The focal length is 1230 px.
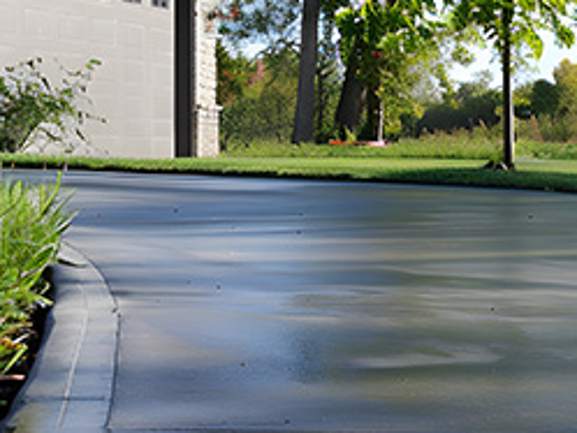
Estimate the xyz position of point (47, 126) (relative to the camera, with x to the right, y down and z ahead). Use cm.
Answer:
(-380, -143, 1933)

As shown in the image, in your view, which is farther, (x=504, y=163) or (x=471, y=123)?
(x=471, y=123)

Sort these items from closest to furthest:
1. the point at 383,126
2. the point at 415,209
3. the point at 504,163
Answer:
the point at 415,209 < the point at 504,163 < the point at 383,126

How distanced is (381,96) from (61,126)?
13.9 m

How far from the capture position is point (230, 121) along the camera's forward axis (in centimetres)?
3714

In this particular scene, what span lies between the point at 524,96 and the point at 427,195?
30.3 metres

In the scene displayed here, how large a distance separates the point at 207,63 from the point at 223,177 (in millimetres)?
9883

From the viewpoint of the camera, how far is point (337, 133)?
30.7m

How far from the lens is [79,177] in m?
12.5

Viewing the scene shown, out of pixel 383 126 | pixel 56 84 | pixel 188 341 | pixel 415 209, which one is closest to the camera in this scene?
pixel 188 341

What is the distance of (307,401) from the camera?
3.25 meters

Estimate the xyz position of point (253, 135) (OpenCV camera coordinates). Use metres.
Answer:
(-1.27, -2.95, 44.72)

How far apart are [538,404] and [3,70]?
16.3m

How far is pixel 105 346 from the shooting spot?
12.6ft

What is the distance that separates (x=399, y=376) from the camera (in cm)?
359

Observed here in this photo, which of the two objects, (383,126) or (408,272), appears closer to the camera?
(408,272)

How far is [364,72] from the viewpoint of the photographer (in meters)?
30.5

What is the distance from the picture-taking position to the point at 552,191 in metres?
12.3

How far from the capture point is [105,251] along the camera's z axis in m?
6.41

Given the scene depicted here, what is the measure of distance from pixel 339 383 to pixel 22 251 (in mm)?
1625

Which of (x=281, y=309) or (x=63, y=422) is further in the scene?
(x=281, y=309)

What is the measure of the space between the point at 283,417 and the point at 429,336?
1.22 m

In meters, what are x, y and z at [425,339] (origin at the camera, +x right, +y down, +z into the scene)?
(0.46, 0.41, 4.16)
